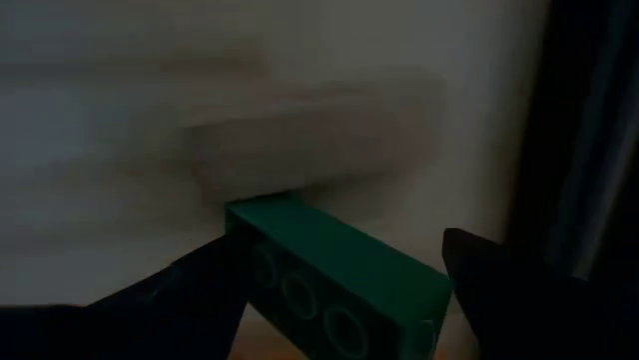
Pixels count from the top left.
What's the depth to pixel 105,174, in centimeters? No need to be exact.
Estimated at 9cm.
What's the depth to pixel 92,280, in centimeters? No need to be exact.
Estimated at 11cm.
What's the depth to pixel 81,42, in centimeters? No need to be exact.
Estimated at 8cm.
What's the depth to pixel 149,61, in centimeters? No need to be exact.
Estimated at 8cm.
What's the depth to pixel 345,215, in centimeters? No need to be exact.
Estimated at 12cm.
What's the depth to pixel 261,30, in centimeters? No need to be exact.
Estimated at 9cm.
